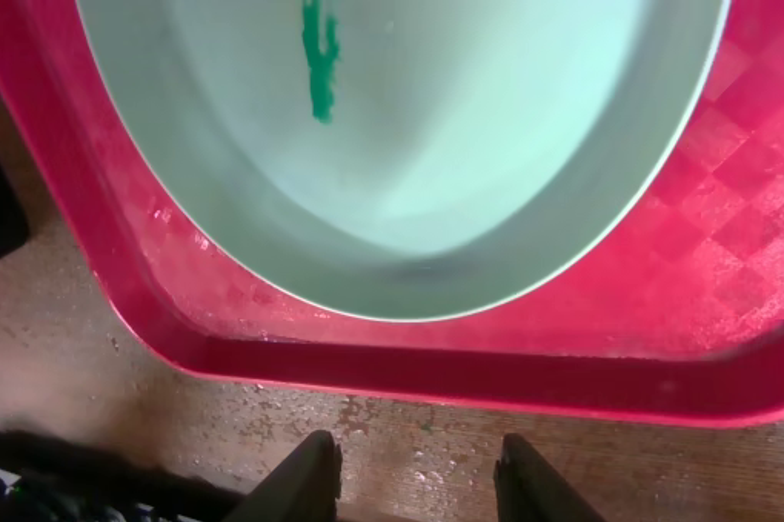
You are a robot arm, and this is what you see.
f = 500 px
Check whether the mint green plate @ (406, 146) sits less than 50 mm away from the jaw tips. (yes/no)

No.

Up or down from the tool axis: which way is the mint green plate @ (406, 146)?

Up.

